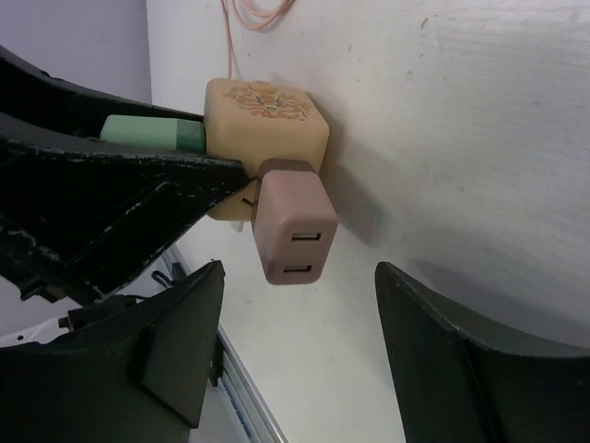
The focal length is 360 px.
<question>Tell me the distance between the camera and the pink plug at [294, 226]. Report lengths in cm.</question>
<answer>13.9 cm.</answer>
